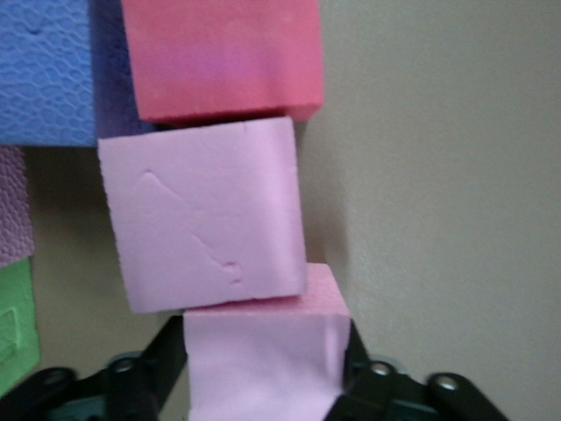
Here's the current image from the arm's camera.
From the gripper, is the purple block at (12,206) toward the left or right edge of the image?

Left.

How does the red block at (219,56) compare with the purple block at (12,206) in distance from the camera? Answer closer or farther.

Closer.

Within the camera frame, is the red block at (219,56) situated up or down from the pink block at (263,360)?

Up.

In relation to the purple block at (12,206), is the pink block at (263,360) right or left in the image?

Right.

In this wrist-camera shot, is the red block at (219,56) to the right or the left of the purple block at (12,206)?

Right.

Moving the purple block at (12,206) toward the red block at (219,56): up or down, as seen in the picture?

Up.

